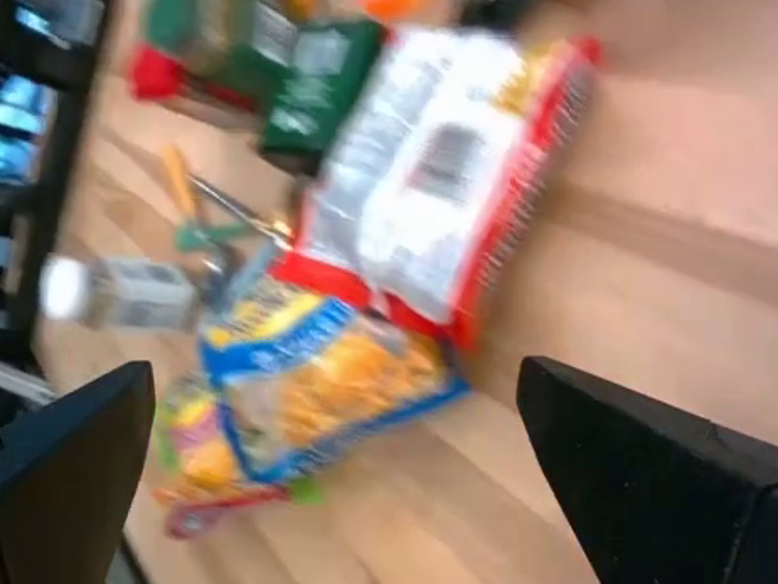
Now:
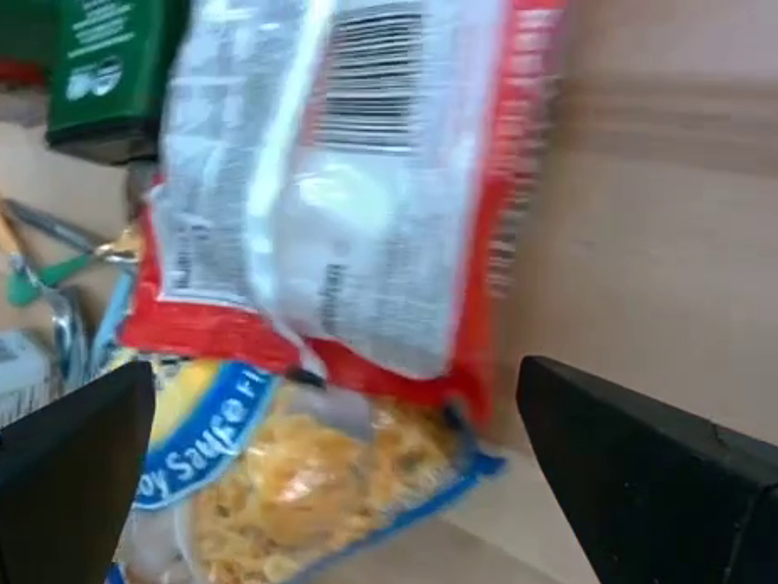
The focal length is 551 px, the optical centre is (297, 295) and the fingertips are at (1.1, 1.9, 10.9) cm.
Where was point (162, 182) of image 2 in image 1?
[324, 187]
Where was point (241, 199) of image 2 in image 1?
[364, 206]
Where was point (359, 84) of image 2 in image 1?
[441, 162]
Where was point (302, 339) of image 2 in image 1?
[378, 289]
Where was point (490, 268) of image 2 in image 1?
[484, 268]
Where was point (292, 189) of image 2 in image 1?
[394, 206]
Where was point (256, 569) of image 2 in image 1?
[312, 422]
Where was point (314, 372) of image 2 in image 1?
[378, 310]
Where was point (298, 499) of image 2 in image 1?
[350, 383]
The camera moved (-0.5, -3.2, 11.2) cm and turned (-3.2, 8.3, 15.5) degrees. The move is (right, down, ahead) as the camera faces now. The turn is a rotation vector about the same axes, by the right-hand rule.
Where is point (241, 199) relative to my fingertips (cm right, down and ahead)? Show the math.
Same point in image 1: (364, 206)
Lens distortion: small, but the parallax is too slight for a reliable depth
Estimated depth ~ 12.8 cm
Right of the camera = (x - centre x) * depth / focal length = (241 - 297) * 12.8 / 551 = -1.3 cm
Down from the camera = (y - centre y) * depth / focal length = (199 - 295) * 12.8 / 551 = -2.2 cm
From the fingertips = (right, down, depth) - fingertips = (-1.3, -2.2, 12.8) - (1.1, 1.9, 10.9) = (-2.4, -4.1, 1.9) cm
Would the fingertips close on that exact spot? no
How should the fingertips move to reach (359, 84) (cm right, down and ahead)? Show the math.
Same point in image 1: (441, 162)
Lens distortion: small
Without the rotation = (441, 162) rotated by (3.2, -8.3, -15.5) degrees = (317, 110)
Parallax in x = 317 - 359 = -42 px
Pixels from centre = 317 - 297 = 20 px
Depth = (focal length * move right - pixels from centre * move ahead) / parallax = (551 * (-0.5) - 20 * 11.2) / (-42) = (-275.5 - 224) / (-42) = -499.5 / (-42) = 11.9 cm
Right of the camera = (x - centre x) * depth / focal length = (359 - 297) * 11.9 / 551 = 1.3 cm
Down from the camera = (y - centre y) * depth / focal length = (84 - 295) * 11.9 / 551 = -4.6 cm
From the fingertips = (right, down, depth) - fingertips = (1.3, -4.6, 11.9) - (1.1, 1.9, 10.9) = (0.2, -6.5, 1.0) cm
Would the fingertips close on that exact spot? no
